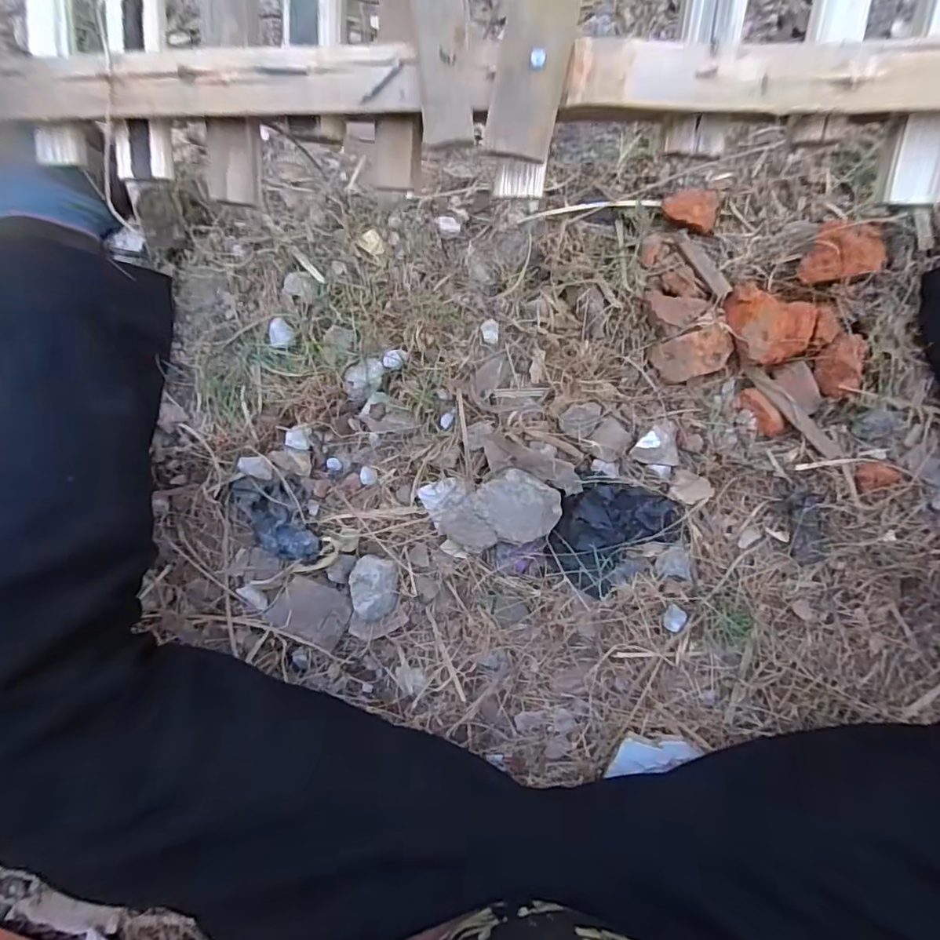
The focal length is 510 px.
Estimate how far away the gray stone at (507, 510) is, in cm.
44.5
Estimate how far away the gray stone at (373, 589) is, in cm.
47.0
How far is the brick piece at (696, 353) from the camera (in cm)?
41.8
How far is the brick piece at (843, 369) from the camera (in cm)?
39.7
